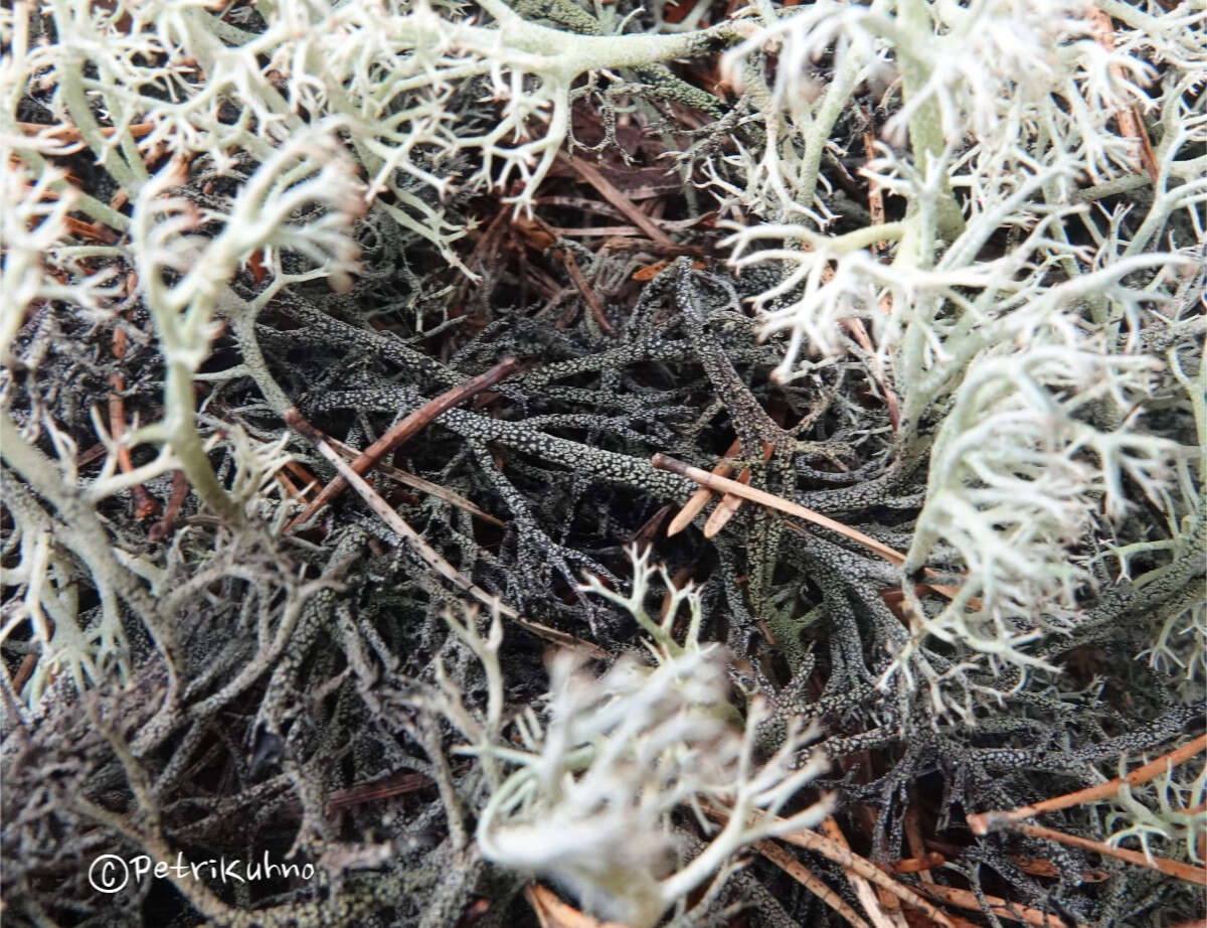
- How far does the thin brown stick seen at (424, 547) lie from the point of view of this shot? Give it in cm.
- 8.3 cm
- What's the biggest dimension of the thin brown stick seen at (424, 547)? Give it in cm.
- 2.9 cm
